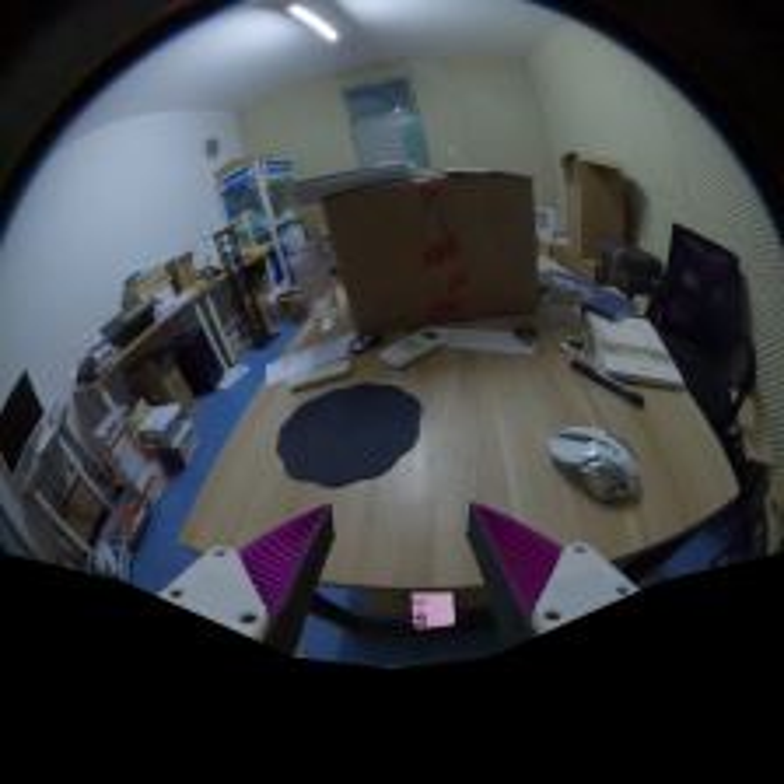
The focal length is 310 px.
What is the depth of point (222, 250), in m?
2.108
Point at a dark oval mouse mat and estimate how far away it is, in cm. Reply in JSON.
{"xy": [348, 435], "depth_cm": 42.6}
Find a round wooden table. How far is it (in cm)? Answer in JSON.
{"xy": [456, 439], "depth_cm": 38.5}
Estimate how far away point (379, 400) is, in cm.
47.4
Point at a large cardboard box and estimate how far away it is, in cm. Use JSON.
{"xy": [435, 250], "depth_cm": 54.0}
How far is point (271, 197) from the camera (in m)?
2.736
